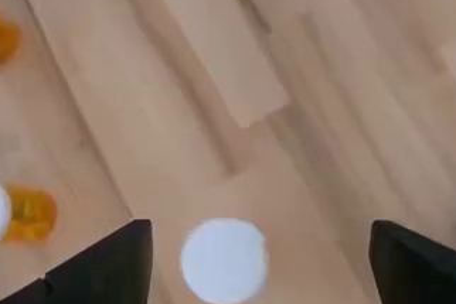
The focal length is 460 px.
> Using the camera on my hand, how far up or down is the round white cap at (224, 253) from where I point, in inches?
down: 3.0
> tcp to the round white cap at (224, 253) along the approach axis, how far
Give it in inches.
4.4
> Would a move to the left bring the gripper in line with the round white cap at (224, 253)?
yes
